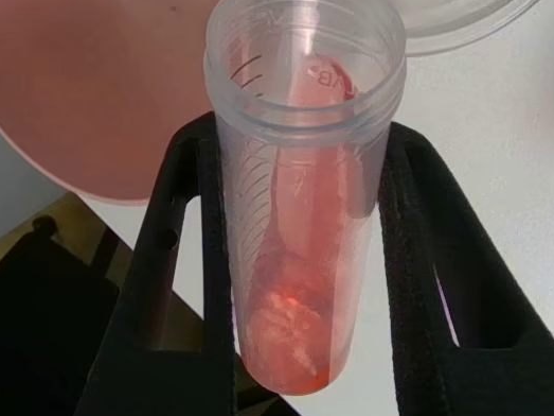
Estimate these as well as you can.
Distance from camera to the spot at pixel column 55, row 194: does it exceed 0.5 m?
Yep
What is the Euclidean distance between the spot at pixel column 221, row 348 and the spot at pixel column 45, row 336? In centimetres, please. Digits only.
107.1
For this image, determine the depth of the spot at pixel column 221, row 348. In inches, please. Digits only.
3.2
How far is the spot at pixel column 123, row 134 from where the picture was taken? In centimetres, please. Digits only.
28.7
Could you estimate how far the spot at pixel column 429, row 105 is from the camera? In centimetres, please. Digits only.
26.2
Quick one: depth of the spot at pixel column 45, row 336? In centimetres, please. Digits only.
107.3
